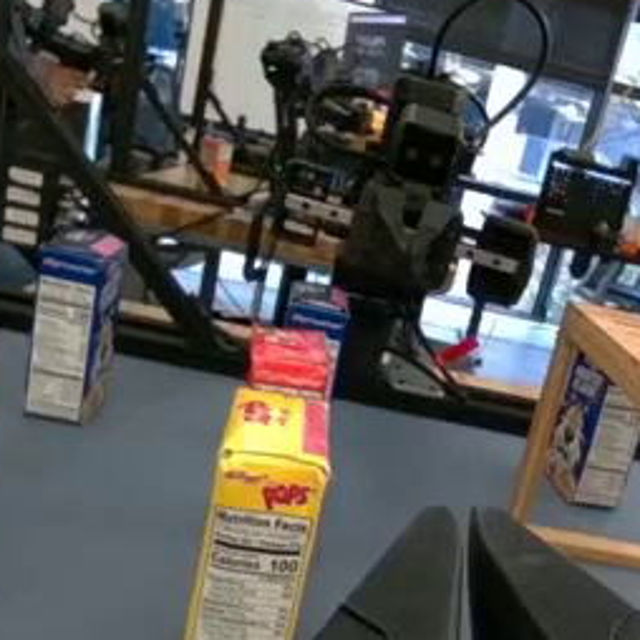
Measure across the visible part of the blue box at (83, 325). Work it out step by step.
Actual span ≈ 4.6 cm
Edges: (36, 319), (111, 330)
Span in the image = √((111 − 36)² + (330 − 319)²) = 76 px
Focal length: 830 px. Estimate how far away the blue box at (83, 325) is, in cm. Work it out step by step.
Depth = focal length × actual span ÷ span in the image = 830 × 4.6 ÷ 76 = 50.2 cm
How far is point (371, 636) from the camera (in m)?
0.070
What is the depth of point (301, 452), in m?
0.296
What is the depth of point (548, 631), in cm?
7.1
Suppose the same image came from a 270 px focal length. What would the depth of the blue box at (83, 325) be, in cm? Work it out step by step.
Depth = focal length × actual span ÷ span in the image = 270 × 4.6 ÷ 76 = 16.3 cm
